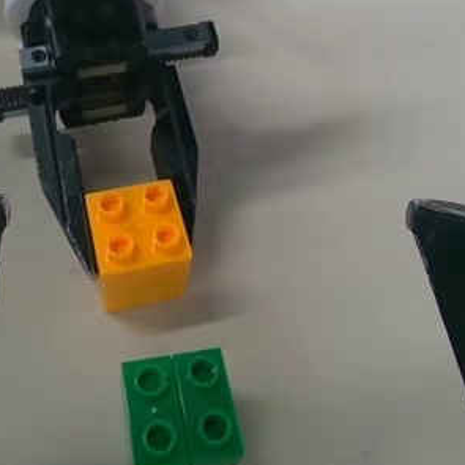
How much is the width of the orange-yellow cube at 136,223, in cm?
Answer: 2.8 cm
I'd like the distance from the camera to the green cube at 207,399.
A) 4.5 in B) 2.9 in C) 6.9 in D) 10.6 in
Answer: C
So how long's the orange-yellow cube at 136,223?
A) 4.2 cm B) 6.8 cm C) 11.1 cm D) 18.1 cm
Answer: A
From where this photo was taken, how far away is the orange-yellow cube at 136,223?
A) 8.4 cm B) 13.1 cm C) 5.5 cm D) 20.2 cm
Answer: D
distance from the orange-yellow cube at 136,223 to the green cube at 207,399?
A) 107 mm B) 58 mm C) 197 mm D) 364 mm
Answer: B
